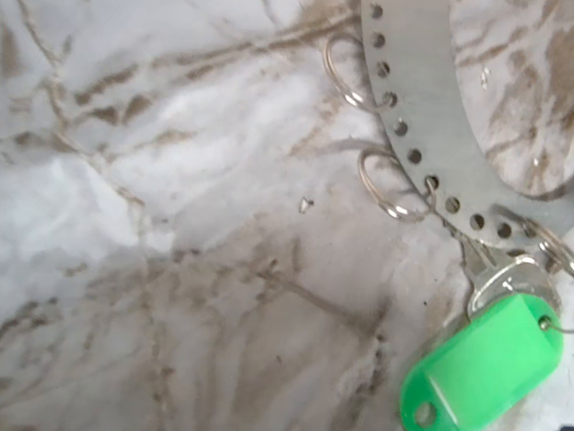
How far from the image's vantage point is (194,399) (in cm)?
12.5

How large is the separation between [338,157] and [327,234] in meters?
0.020

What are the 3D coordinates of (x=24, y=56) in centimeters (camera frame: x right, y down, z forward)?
(-6.5, -3.8, 13.4)

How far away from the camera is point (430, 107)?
0.134 meters

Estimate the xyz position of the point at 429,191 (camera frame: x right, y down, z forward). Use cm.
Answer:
(4.0, -0.6, 13.1)

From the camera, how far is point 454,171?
0.431 feet

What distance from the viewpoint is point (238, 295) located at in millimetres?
127

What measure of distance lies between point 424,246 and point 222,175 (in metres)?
0.057

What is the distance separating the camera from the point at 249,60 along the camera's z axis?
13.5 cm

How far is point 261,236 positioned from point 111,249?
0.036 meters

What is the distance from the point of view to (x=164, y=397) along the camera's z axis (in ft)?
0.409

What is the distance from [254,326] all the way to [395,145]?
58mm

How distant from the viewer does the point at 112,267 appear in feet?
0.420

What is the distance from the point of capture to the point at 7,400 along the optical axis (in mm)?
124

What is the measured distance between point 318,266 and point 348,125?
0.121 feet

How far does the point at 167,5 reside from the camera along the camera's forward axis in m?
0.136

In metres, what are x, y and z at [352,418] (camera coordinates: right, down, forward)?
(0.017, 0.048, 0.124)

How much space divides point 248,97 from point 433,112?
0.052m
